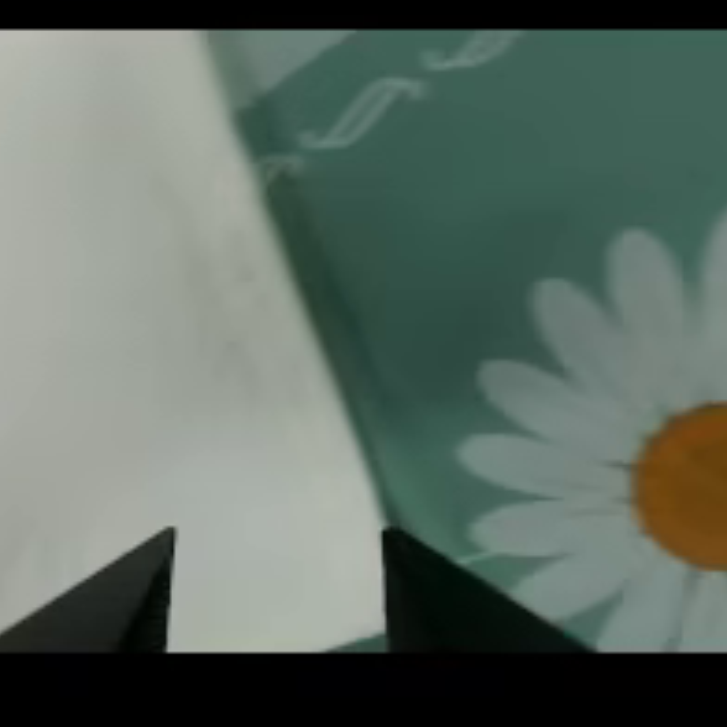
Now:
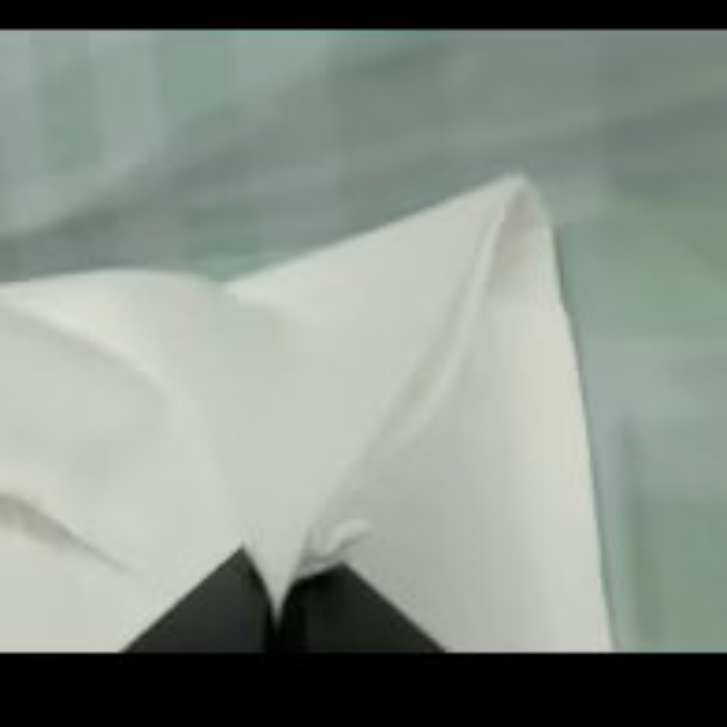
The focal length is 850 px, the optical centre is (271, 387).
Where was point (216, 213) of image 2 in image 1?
out of view
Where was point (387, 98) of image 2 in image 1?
out of view
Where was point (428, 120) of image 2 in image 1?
out of view
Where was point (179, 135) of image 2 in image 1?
out of view
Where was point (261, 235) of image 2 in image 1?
out of view
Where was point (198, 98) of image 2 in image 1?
out of view
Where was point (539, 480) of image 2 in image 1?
out of view
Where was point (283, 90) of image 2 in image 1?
out of view
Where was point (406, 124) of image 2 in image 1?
out of view
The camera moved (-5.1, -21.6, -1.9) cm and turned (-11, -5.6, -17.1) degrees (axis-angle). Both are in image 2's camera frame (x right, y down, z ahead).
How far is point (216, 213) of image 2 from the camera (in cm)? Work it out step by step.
Match in image 1: out of view, so can't triangulate
Depth ≈ 29.9 cm
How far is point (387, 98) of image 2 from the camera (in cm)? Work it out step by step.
Match in image 1: out of view, so can't triangulate
Depth ≈ 24.0 cm
